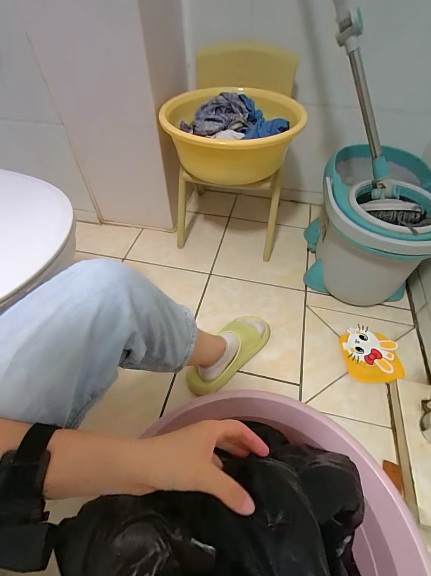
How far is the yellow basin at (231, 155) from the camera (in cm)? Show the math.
Opposite edges: (159, 122), (306, 122)
Actual size: about 39.7 cm
Size in the image = 306 - 159 = 147 px
Focal length: about 290 px
Distance = focal length * actual size / size in the image = 290 * 39.7 / 147 = 78.3 cm
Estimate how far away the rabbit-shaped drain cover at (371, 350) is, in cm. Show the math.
Opposite edges: (341, 354), (397, 354)
Actual size: about 14.8 cm
Size in the image = 397 - 341 = 56 px
Distance = focal length * actual size / size in the image = 290 * 14.8 / 56 = 76.6 cm
